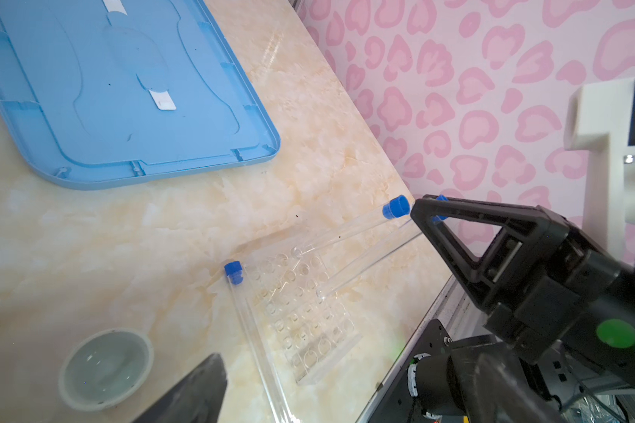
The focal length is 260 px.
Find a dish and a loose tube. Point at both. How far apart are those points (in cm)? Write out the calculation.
Dish: pixel (105, 368), depth: about 18.0 cm
Loose tube: pixel (257, 342), depth: about 25.4 cm
Difference in the image plane: about 8.3 cm
Depth difference = 25.4 - 18.0 = 7.4 cm
Straight-line distance = sqrt(difference in the image plane^2 + depth difference^2) = sqrt(8.3^2 + 7.4^2) = 11.1 cm
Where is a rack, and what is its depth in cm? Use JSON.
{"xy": [308, 323], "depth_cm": 29.4}
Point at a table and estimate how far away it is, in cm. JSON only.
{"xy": [92, 252], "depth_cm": 21.1}
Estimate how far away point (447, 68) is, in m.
0.50
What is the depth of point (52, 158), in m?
0.22
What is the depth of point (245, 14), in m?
0.48
